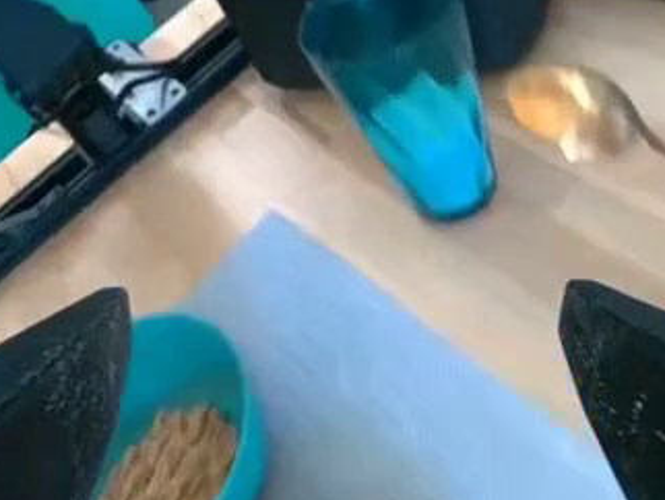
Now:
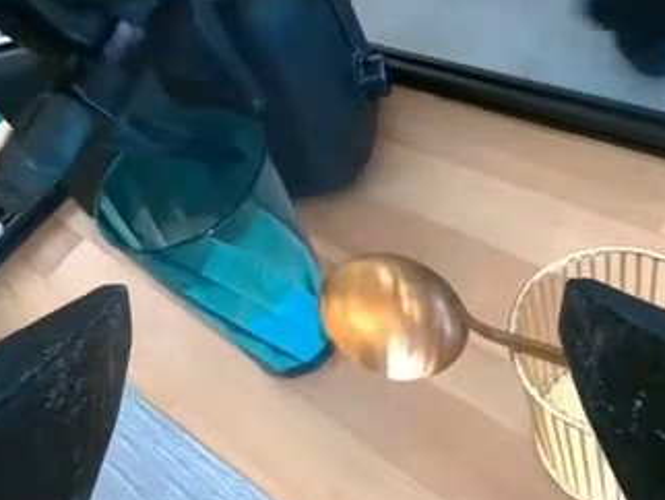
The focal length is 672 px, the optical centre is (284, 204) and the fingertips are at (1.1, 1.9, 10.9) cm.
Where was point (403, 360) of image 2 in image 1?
[577, 145]
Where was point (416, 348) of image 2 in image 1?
[590, 135]
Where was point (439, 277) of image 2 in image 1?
[618, 88]
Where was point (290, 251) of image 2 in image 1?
[466, 90]
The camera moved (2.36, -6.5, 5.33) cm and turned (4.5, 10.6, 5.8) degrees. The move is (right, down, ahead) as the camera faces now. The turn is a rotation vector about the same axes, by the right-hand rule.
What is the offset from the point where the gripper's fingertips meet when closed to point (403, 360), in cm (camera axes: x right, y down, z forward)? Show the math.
Match in image 1: (577, 145)
Lens distortion: small
With the camera's turn undone = (577, 145) rotated by (-4.5, -10.6, -5.8) degrees = (433, 179)
Parallax in y = 179 - 360 = -181 px
Pixels from centre = 179 - 204 = -25 px
Depth = (focal length * move down - pixels from centre * move ahead) / parallax = (672 * (-6.5) - (-25) * 5.33) / (-181) = (-4368 - (-133.25)) / (-181) = -4234.75 / (-181) = 23.4 cm
Right of the camera = (x - centre x) * depth / focal length = (403 - 284) * 23.4 / 672 = 4.1 cm
Down from the camera = (y - centre y) * depth / focal length = (360 - 204) * 23.4 / 672 = 5.4 cm
From the fingertips = (right, down, depth) - fingertips = (4.1, 5.4, 23.4) - (1.1, 1.9, 10.9) = (3.0, 3.5, 12.5) cm
Between the fingers? no
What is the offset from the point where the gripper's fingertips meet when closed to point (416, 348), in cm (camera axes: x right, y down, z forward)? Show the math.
Match in image 1: (590, 135)
Lens distortion: small
With the camera's turn undone = (590, 135) rotated by (-4.5, -10.6, -5.8) degrees = (444, 168)
Parallax in y = 168 - 348 = -180 px
Pixels from centre = 168 - 204 = -36 px
Depth = (focal length * move down - pixels from centre * move ahead) / parallax = (672 * (-6.5) - (-36) * 5.33) / (-180) = (-4368 - (-191.88)) / (-180) = -4176.12 / (-180) = 23.2 cm
Right of the camera = (x - centre x) * depth / focal length = (416 - 284) * 23.2 / 672 = 4.6 cm
Down from the camera = (y - centre y) * depth / focal length = (348 - 204) * 23.2 / 672 = 5.0 cm
From the fingertips = (right, down, depth) - fingertips = (4.6, 5.0, 23.2) - (1.1, 1.9, 10.9) = (3.5, 3.1, 12.3) cm
Between the fingers? no
